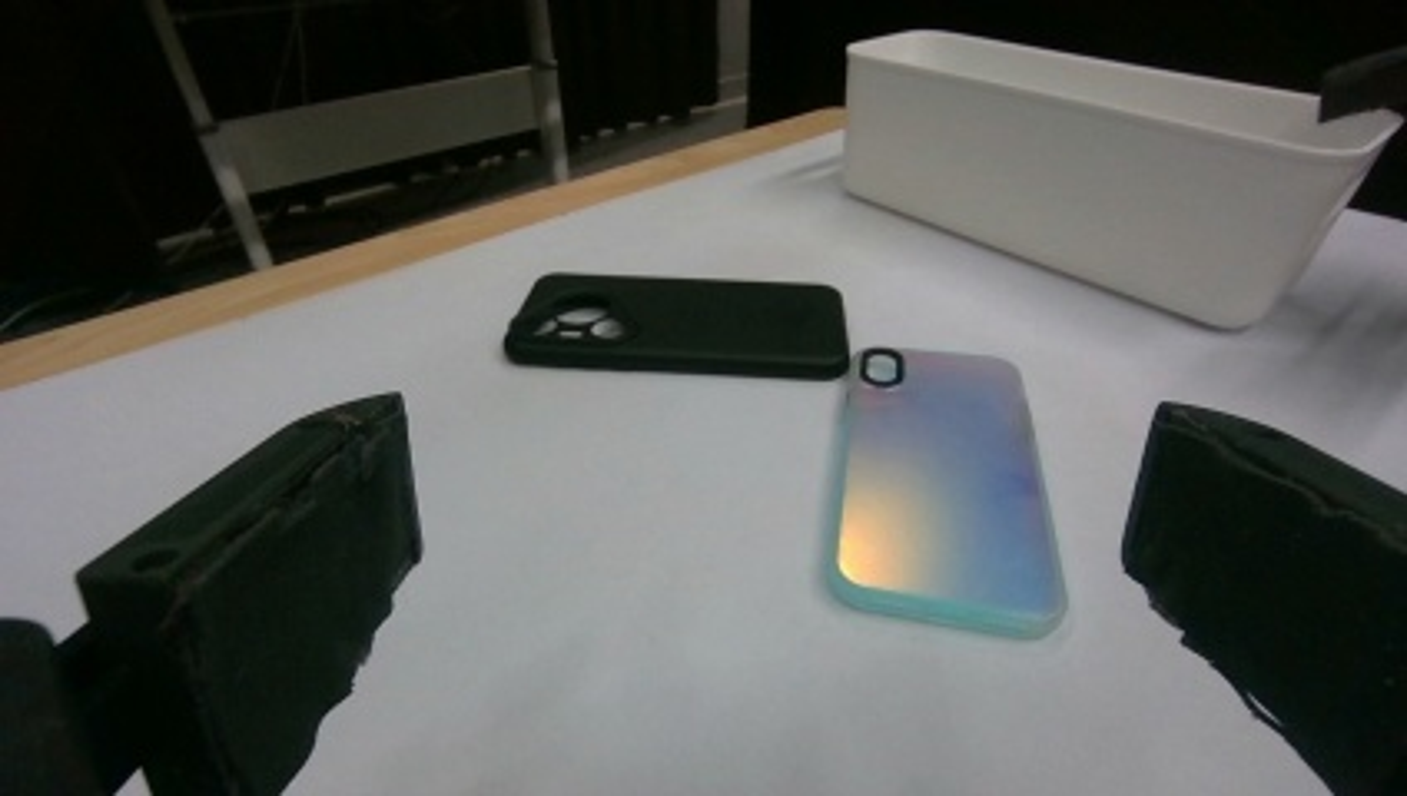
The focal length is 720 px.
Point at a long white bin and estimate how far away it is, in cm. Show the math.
Position in the image: (1110, 160)
Endpoints: (842, 138), (1333, 222)
Apparent size = √((1333 − 842)² + (222 − 138)²) = 498 px
Physical size ≈ 26.4 cm
Distance from the camera = focal length × physical size / apparent size = 720 × 26.4 / 498 = 38.2 cm
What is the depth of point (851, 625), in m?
0.228
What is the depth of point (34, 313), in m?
1.541
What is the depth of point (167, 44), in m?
1.278
